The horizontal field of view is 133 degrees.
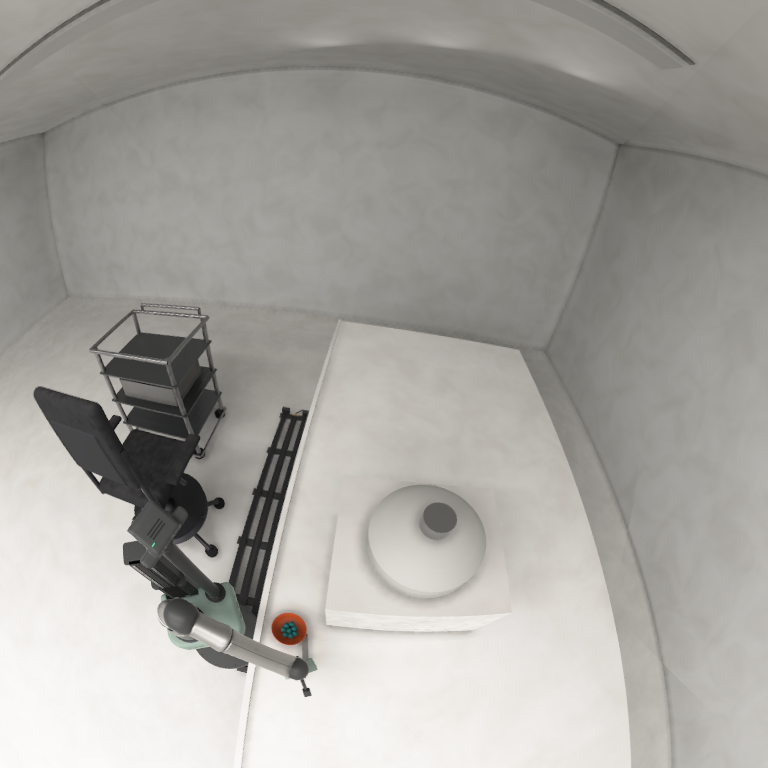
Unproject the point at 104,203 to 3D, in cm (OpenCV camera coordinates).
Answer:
(-422.3, -272.7, 317.4)

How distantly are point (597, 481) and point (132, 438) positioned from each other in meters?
3.932

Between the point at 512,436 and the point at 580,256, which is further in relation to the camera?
the point at 580,256

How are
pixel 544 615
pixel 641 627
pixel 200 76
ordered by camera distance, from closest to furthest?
pixel 544 615, pixel 641 627, pixel 200 76

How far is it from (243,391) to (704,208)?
15.394 ft

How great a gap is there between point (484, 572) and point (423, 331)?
379.3 cm

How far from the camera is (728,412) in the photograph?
1.464m

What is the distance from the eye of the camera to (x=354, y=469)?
159.4cm

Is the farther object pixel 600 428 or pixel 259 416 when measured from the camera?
pixel 600 428

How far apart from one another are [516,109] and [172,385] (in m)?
4.268

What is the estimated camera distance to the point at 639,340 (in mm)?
2590

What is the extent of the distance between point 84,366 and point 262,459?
288.1 centimetres

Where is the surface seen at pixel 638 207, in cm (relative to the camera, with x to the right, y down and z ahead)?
(276.5, -191.7, 246.8)

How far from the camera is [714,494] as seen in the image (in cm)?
145.7

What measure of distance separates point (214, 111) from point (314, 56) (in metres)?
1.470

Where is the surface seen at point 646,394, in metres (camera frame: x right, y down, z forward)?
(2.484, 0.099, 2.436)

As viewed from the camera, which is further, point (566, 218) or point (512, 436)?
point (566, 218)

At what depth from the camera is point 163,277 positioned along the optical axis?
158.99 inches

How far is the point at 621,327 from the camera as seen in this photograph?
9.461 ft

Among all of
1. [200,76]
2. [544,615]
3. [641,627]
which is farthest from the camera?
[200,76]

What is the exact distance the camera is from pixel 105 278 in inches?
156.54

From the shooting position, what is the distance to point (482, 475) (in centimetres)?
166.6

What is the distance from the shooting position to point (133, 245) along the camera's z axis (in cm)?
366.9
